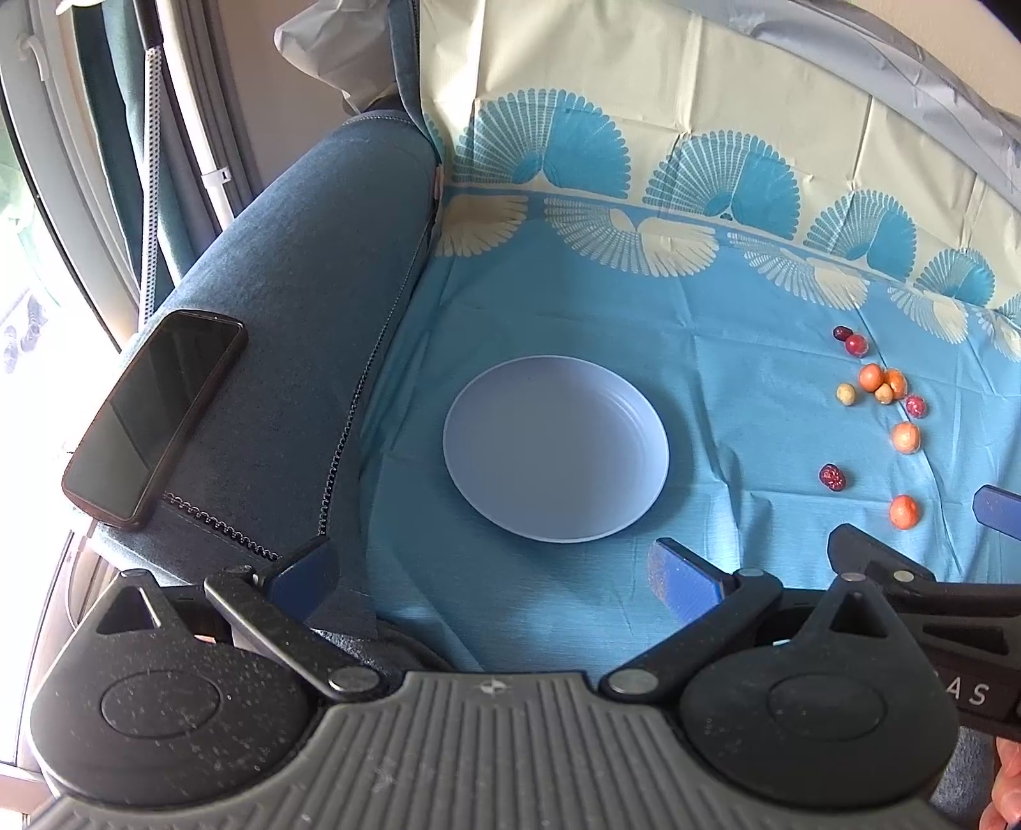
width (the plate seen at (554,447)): 196 millimeters
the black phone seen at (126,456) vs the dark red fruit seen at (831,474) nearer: the black phone
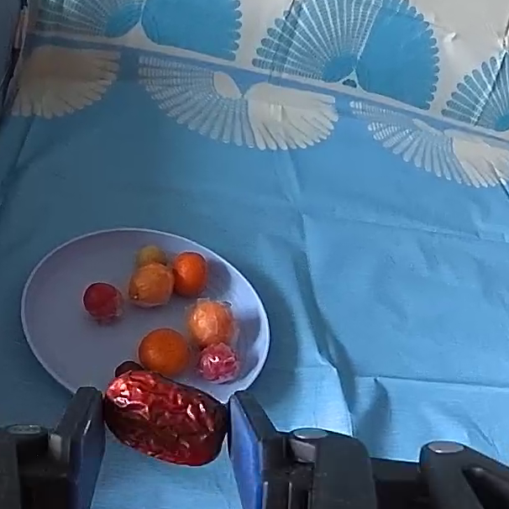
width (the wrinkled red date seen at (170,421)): 18 millimeters
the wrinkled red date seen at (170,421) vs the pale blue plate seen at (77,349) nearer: the wrinkled red date
